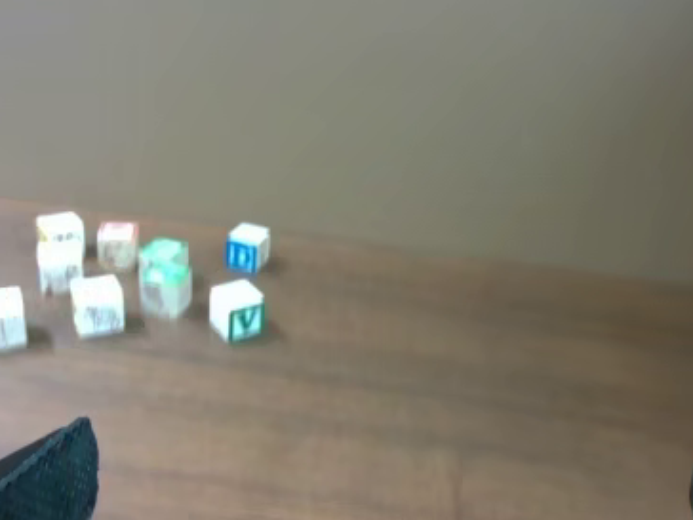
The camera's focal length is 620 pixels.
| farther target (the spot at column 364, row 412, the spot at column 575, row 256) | The spot at column 575, row 256 |
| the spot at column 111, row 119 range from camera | 606 mm |
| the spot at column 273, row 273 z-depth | 562 mm |
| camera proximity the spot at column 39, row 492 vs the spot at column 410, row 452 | The spot at column 39, row 492 |
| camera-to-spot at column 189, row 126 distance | 603 mm |
